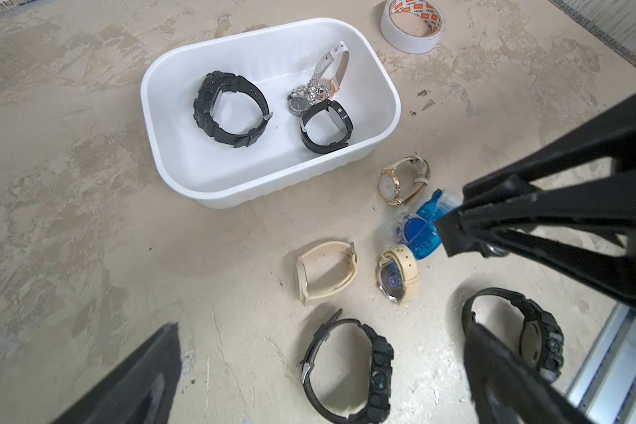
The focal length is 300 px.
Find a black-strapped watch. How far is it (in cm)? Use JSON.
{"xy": [374, 411], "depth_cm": 21.5}
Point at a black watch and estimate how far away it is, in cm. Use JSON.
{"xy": [541, 336], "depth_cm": 24.9}
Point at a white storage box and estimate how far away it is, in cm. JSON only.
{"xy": [211, 172], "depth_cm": 31.7}
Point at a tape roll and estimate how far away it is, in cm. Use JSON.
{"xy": [410, 3], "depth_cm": 44.6}
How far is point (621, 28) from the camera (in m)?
0.49
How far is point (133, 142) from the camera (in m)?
0.32
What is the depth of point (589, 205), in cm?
10.4
